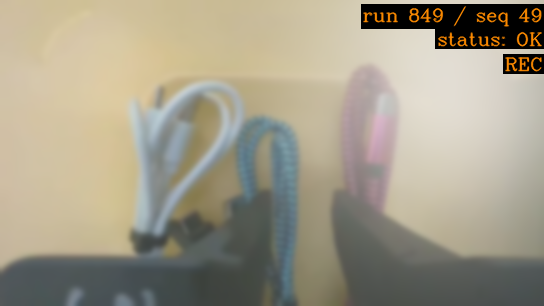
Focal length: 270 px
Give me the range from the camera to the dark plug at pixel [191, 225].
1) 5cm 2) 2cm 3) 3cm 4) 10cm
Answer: 4
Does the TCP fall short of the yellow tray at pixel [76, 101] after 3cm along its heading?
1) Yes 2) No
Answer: 2
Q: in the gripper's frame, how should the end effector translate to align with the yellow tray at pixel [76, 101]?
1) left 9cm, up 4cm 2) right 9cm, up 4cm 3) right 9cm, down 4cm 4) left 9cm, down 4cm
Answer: 1
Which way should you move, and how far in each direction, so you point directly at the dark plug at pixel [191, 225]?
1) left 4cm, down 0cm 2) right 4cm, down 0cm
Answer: 1
